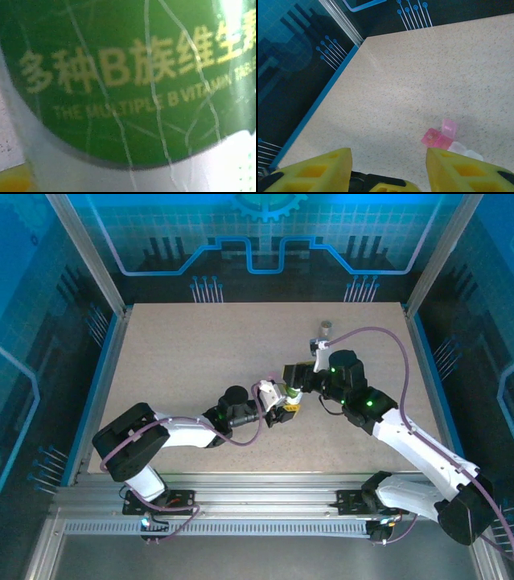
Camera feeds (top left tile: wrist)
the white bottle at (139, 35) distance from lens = 4.2 centimetres
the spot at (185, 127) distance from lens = 4.7 centimetres
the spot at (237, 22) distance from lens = 4.6 centimetres
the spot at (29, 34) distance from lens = 4.4 centimetres
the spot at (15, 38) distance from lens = 4.5 centimetres
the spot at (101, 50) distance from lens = 4.3 centimetres
